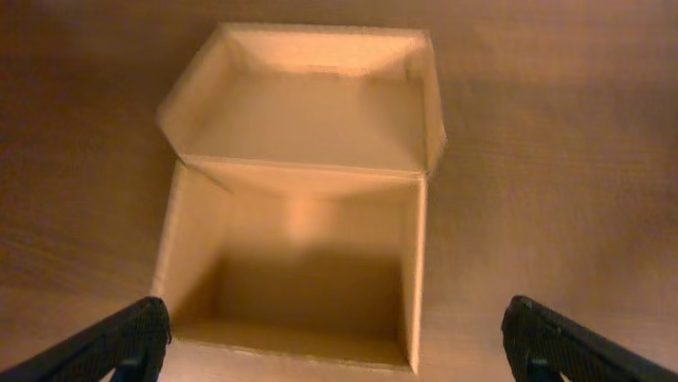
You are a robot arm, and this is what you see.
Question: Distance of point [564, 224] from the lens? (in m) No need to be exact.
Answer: about 0.33 m

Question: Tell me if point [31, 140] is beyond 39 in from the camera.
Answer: no

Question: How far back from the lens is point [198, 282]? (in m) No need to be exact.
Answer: about 0.31 m

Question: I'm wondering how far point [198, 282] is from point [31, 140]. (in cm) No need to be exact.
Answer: about 30 cm

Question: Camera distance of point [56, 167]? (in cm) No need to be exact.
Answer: about 40 cm

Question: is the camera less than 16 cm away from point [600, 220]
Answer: no

